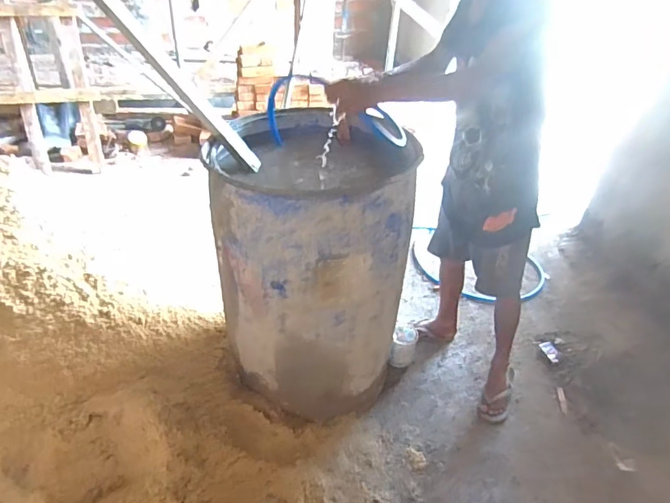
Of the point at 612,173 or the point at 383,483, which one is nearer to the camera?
the point at 383,483

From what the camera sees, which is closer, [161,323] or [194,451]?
[194,451]

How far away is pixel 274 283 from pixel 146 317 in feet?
1.94

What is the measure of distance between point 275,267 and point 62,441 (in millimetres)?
706

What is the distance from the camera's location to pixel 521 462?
1.59m

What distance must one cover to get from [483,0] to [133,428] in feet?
4.79

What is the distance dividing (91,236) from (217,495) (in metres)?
0.92

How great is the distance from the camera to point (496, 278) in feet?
5.12

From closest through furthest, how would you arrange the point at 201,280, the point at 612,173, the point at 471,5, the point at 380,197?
the point at 380,197, the point at 471,5, the point at 201,280, the point at 612,173

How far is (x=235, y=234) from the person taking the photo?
1.23m

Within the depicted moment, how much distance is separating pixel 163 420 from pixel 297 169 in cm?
76.2

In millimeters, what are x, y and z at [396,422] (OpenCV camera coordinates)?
(216, 597, 1677)

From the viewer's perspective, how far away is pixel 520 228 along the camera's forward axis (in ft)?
4.75

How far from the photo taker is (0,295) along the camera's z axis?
1.37 m

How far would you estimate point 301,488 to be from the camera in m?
1.43

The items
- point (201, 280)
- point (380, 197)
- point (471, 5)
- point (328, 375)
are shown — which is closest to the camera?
point (380, 197)

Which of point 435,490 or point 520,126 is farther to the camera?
point 435,490

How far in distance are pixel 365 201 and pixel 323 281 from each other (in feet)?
0.78

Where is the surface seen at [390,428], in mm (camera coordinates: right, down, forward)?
(191, 612, 1659)

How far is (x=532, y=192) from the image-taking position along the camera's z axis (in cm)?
138.7

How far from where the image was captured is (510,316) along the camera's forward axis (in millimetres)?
1615

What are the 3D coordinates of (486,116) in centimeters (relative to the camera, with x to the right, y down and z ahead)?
(42.0, -37.5, 132.7)

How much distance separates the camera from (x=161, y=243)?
69.58 inches
